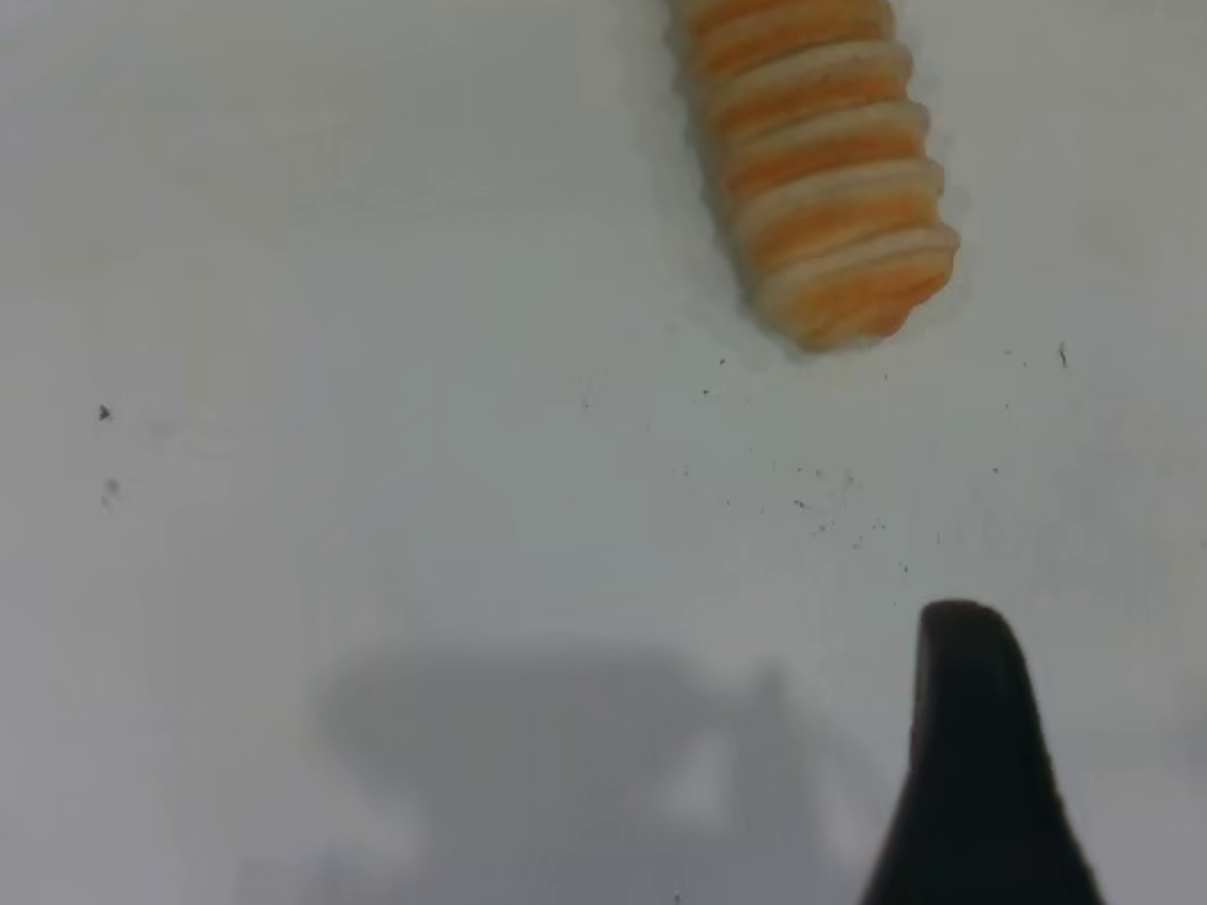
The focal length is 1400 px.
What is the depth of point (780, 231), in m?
0.38
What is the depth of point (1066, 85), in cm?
44.0
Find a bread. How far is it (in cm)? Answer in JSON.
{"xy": [828, 186], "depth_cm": 38.1}
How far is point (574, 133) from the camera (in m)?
0.42
